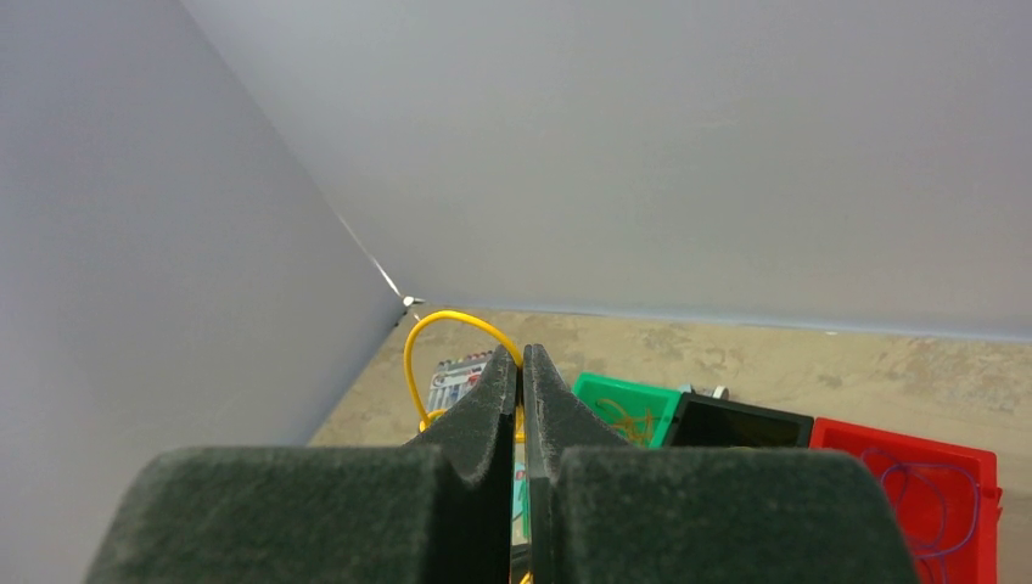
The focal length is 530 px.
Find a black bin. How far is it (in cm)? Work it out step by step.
Location: (738, 426)
Endpoints: (675, 419), (813, 421)
Apparent size = √((813 − 675)² + (421 − 419)²) = 138 px
Real size ≈ 11.9 cm
Distance from the camera = focal length × real size / apparent size = 530 × 11.9 / 138 = 45.7 cm
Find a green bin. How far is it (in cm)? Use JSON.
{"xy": [609, 389], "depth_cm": 57.7}
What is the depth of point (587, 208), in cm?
64.3
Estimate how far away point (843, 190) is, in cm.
48.6
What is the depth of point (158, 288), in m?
0.700
